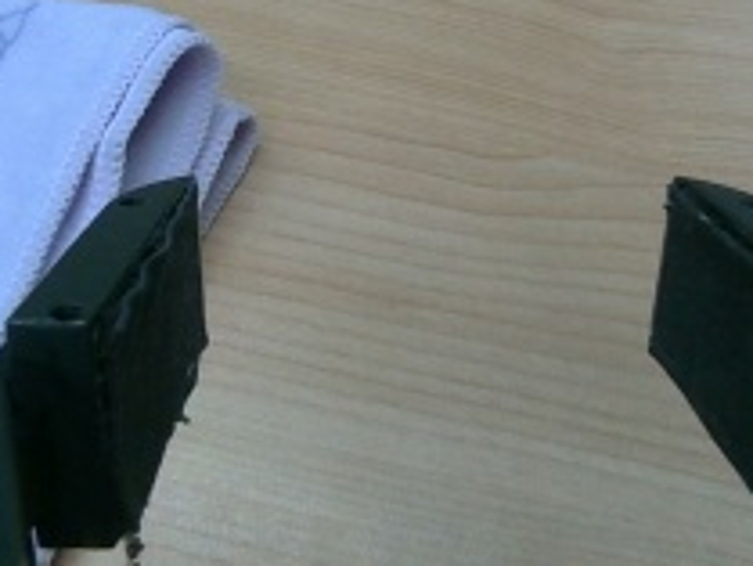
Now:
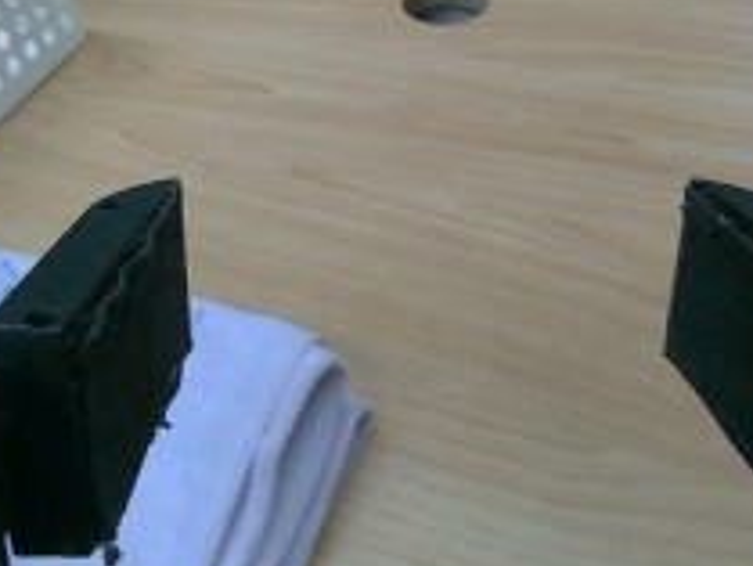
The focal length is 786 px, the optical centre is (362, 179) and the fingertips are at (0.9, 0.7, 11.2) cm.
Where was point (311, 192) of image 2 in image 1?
out of view
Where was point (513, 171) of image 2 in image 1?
out of view
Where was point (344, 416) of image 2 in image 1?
[215, 121]
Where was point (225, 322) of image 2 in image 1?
[62, 12]
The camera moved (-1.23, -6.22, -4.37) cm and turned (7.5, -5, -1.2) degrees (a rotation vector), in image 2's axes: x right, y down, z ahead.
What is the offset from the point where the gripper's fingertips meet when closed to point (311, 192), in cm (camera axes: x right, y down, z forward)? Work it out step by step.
In image 1: out of view, so can't triangulate
Depth ≈ 33.8 cm
Right of the camera = (x − centre x) × depth ÷ focal length = (311 − 362) × 33.8 ÷ 786 = -2.2 cm
Down from the camera = (y − centre y) × depth ÷ focal length = (192 − 179) × 33.8 ÷ 786 = 0.6 cm
Offset = (right, down, depth) − fingertips = (-2.2, 0.6, 33.8) − (0.9, 0.7, 11.2) = (-3.1, -0.1, 22.6) cm
Between the fingers? no
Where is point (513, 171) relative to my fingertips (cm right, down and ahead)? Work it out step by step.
In image 1: out of view, so can't triangulate
Depth ≈ 33.7 cm
Right of the camera = (x − centre x) × depth ÷ focal length = (513 − 362) × 33.7 ÷ 786 = 6.5 cm
Down from the camera = (y − centre y) × depth ÷ focal length = (171 − 179) × 33.7 ÷ 786 = -0.3 cm
Offset = (right, down, depth) − fingertips = (6.5, -0.3, 33.7) − (0.9, 0.7, 11.2) = (5.6, -1.0, 22.5) cm
Between the fingers? no
